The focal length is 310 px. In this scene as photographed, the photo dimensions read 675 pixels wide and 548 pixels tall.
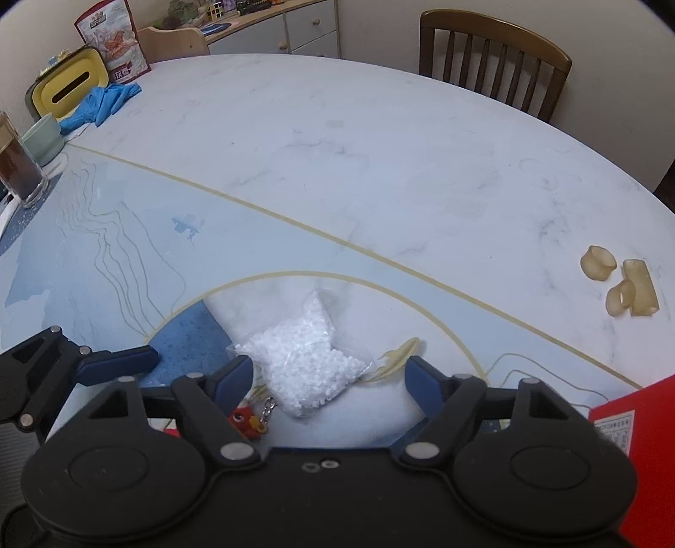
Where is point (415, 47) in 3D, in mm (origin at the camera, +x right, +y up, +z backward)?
(285, 807, -799)

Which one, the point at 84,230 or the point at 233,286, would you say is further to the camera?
the point at 84,230

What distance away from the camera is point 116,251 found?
23.4 cm

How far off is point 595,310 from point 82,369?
0.34 metres

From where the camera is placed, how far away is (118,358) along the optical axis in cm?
14.7

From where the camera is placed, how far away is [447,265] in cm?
20.2

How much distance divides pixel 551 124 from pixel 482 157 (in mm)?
885

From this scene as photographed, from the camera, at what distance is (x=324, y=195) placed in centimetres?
24.0

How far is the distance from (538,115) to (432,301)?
3.041ft

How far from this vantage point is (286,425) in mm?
160

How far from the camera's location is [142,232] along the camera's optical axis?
0.24 metres

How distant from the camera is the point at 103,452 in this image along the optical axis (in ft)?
0.15

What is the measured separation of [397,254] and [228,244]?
0.402ft

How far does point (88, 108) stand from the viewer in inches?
15.34

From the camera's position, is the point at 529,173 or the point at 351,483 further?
the point at 529,173

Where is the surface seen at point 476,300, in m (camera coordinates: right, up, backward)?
(0.094, -0.008, -0.188)

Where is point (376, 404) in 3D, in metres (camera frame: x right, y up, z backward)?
(0.025, -0.064, -0.163)

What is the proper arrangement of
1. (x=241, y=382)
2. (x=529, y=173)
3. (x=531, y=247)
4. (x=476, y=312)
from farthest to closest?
1. (x=529, y=173)
2. (x=531, y=247)
3. (x=476, y=312)
4. (x=241, y=382)

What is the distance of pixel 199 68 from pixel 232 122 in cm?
28.3

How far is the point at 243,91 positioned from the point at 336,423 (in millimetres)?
409

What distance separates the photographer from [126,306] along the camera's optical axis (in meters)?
0.20

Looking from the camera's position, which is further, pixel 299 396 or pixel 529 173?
pixel 529 173

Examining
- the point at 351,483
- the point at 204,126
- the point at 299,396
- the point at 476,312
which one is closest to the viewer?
the point at 351,483
